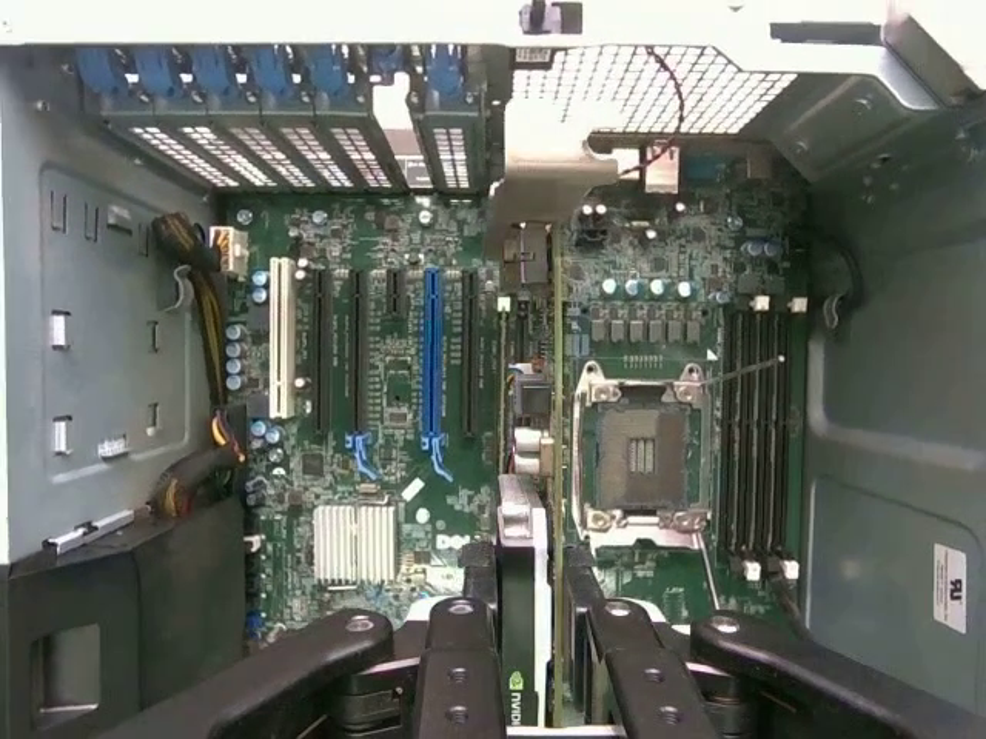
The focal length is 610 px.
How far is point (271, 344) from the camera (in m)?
0.323
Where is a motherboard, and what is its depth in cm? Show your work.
Location: (389, 368)
Opposite edges: (250, 412), (804, 384)
Size in the image = sqrt((804 - 250)**2 + (412 - 384)**2) = 555 px
Physical size ~ 30.7 cm
Distance from the camera = focal length * physical size / size in the image = 610 * 30.7 / 555 = 33.7 cm
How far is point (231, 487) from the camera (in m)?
0.308
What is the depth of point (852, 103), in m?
0.225
